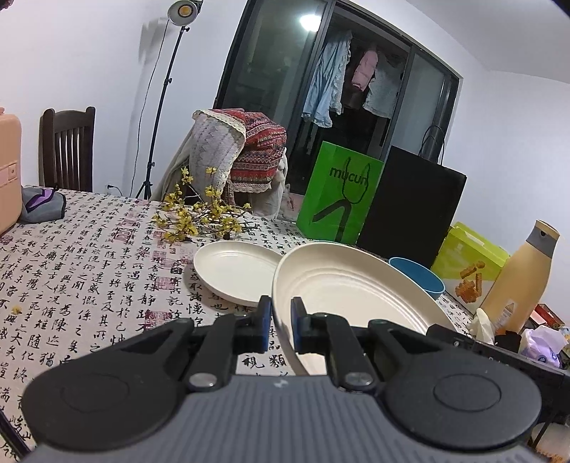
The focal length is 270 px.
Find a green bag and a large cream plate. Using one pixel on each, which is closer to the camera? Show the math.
Green bag: pixel (338, 199), depth ≈ 75.2 cm
Large cream plate: pixel (356, 295), depth ≈ 23.5 cm
Depths: 23.5 < 75.2
Closer: large cream plate
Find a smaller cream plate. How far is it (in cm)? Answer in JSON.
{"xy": [235, 270], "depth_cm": 51.3}
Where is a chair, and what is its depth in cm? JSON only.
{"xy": [67, 149], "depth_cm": 76.7}
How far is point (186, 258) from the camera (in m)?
0.50
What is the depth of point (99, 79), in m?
0.90
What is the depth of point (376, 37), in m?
2.15
